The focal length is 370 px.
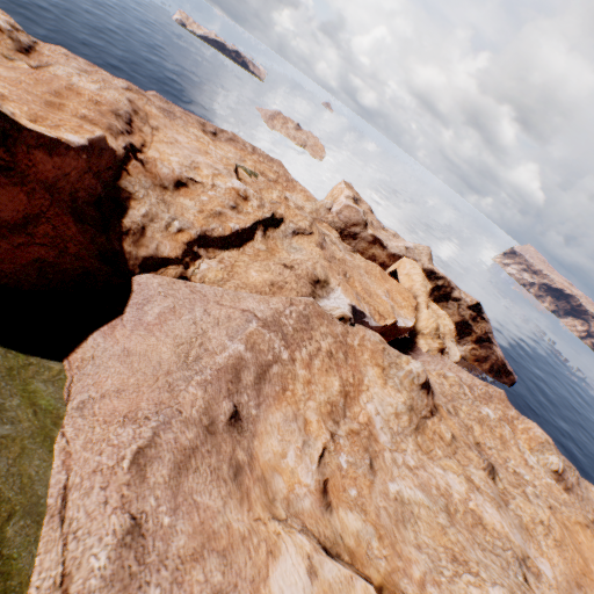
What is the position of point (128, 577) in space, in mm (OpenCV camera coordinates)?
(-5227, 8647, 11662)

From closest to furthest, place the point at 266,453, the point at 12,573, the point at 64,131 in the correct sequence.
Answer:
the point at 12,573
the point at 266,453
the point at 64,131

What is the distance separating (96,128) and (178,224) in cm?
871

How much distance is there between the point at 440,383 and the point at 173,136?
40604 mm

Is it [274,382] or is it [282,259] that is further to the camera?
[282,259]

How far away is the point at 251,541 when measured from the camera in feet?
48.7

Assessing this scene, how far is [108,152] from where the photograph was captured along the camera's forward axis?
2531cm

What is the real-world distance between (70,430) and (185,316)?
9972mm

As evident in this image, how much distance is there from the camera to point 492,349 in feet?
247

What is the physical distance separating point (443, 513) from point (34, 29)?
94.1 meters

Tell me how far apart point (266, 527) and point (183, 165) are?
1314 inches

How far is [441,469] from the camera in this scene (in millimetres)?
27254

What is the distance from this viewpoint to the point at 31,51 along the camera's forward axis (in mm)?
33764

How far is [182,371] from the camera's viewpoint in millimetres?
19501

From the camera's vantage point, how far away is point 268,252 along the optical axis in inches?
1506

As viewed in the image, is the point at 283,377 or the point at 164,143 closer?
the point at 283,377

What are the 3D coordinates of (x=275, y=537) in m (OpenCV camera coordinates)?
(-0.89, 9.91, 15.63)

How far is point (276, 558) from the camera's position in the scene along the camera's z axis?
14.9 m

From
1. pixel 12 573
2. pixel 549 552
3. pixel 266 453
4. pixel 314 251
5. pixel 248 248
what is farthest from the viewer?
pixel 314 251

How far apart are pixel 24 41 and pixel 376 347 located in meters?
43.0

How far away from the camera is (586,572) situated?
26.6 meters

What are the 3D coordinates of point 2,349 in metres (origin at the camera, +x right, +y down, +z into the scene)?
(-12.55, 2.22, 15.69)

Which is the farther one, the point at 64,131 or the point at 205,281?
the point at 205,281
